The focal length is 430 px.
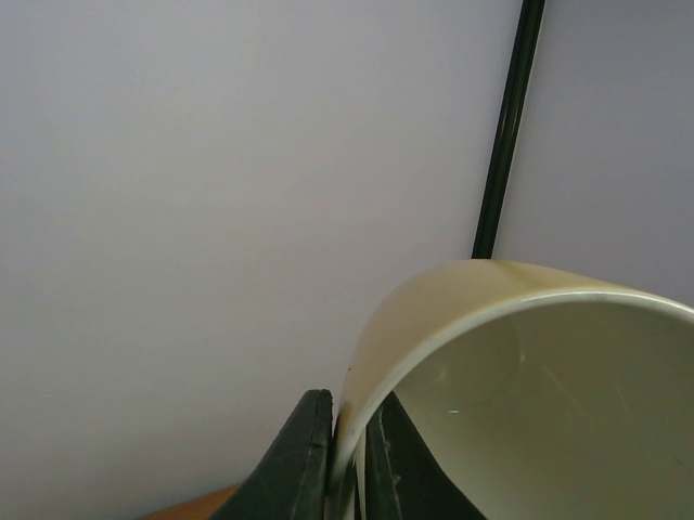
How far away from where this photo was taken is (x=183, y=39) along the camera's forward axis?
45.0cm

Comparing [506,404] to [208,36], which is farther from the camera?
[208,36]

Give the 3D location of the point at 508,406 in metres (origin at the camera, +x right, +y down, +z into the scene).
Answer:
(0.054, 0.048, 0.138)

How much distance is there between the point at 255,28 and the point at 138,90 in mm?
156

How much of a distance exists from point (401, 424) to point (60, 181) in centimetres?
46.1

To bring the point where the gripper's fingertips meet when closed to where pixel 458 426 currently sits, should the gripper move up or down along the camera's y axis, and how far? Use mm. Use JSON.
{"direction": "down", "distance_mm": 21}

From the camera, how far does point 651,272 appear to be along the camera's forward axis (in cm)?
65.1

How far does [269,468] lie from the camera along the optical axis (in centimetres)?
6.0

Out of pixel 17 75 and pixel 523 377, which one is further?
pixel 17 75

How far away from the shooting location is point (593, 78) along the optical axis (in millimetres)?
711

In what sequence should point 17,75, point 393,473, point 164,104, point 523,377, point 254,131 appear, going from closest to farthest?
point 393,473, point 523,377, point 17,75, point 164,104, point 254,131

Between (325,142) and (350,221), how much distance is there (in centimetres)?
12.6

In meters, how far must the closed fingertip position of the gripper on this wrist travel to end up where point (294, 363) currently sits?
0.575

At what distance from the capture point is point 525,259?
0.811m

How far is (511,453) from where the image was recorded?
5.13 inches

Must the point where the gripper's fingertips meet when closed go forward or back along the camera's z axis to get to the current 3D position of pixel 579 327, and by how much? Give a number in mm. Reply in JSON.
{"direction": "forward", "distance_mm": 22}

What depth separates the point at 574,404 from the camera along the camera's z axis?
0.397ft

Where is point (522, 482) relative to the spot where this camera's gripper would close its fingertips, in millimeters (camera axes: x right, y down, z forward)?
(52, 31, 30)

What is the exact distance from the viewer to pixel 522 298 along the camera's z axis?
6.8 cm

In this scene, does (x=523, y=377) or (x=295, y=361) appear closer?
(x=523, y=377)

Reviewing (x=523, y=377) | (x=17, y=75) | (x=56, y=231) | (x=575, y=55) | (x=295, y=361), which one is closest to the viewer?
(x=523, y=377)

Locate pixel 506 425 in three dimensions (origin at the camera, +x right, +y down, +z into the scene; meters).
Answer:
(0.052, 0.053, 0.135)

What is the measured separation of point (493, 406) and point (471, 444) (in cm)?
1.5

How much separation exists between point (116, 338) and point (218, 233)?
6.61 inches

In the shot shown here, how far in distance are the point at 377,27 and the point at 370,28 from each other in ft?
0.047

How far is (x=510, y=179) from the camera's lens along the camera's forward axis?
2.739 ft

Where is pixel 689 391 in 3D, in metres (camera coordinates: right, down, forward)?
(0.079, 0.030, 0.096)
